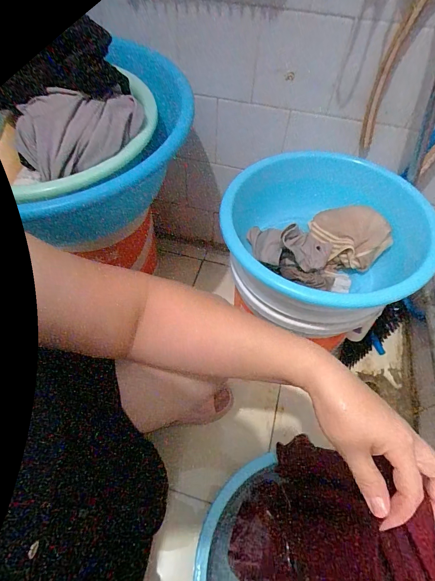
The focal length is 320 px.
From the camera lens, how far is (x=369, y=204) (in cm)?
60.5

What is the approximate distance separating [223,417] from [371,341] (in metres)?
0.435

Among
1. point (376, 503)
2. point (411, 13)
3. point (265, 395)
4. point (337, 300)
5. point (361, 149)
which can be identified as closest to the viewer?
point (376, 503)

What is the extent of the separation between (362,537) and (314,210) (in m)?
0.556

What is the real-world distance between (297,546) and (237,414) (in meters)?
0.281

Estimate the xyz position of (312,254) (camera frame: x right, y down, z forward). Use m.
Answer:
(0.158, -0.060, 0.532)

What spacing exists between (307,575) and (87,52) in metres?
0.815

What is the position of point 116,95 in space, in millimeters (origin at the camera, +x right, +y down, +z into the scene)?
(-152, -292, 480)

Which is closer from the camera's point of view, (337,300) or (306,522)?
(337,300)

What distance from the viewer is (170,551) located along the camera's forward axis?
0.618 m

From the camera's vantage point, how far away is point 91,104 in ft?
1.499

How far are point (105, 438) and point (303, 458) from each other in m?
0.339

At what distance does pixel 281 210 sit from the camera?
0.639m

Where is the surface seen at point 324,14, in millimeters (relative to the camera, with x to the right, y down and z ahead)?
(176, -453, 525)

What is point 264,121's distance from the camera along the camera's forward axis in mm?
697

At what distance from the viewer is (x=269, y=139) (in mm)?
754

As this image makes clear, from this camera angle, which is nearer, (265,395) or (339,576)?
(339,576)

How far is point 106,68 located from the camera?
45.6 cm

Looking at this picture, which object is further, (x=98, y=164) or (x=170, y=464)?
(x=170, y=464)

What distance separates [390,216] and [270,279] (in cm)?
29.7

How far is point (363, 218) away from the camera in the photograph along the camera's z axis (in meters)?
0.568

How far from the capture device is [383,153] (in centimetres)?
66.1

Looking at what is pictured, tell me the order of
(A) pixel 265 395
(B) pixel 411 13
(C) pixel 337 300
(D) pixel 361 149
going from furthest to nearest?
(A) pixel 265 395
(D) pixel 361 149
(B) pixel 411 13
(C) pixel 337 300
